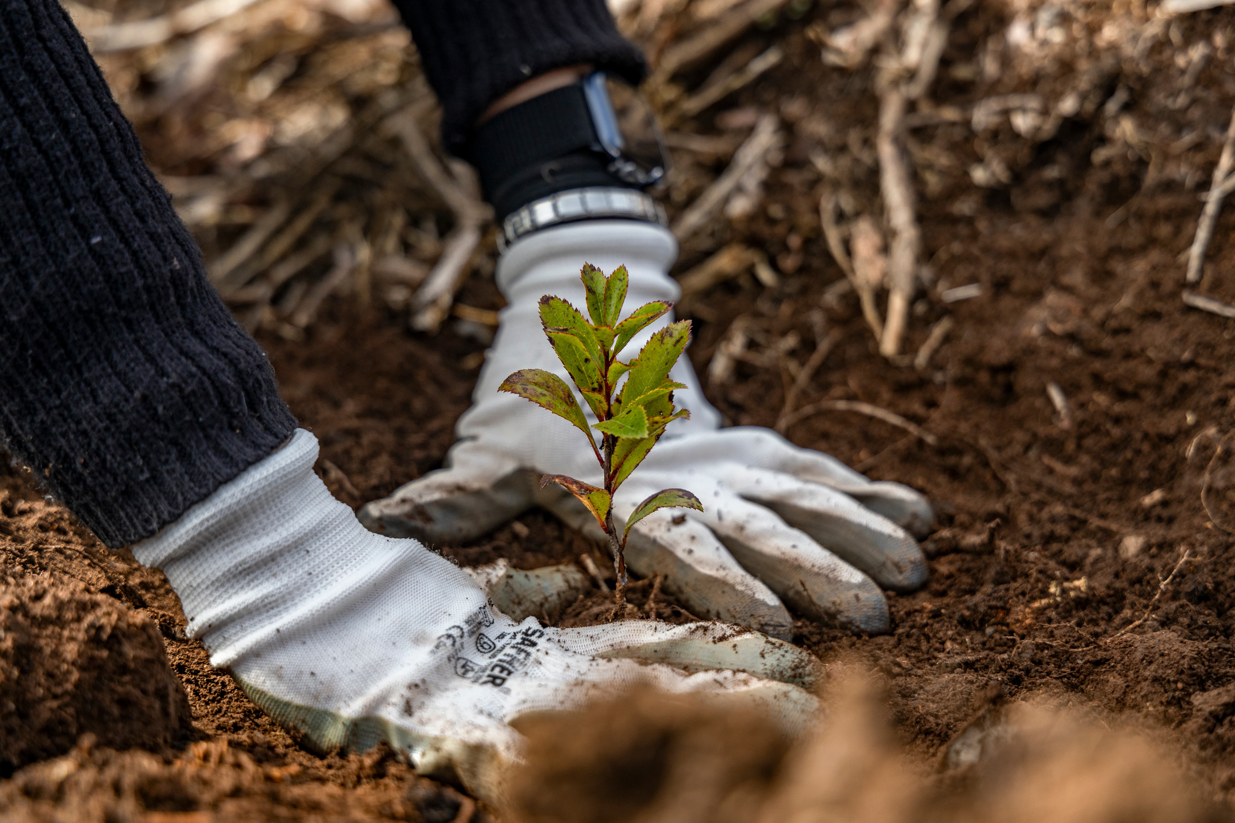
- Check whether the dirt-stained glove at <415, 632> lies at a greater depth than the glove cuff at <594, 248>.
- No
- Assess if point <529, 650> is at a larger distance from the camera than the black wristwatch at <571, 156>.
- No
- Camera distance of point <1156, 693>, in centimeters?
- About 29.6 centimeters.
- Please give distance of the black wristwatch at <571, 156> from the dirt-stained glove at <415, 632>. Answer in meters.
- Estimated: 0.209 meters.
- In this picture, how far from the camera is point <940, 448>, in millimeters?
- It's about 421 millimeters away.
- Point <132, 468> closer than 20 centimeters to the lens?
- No
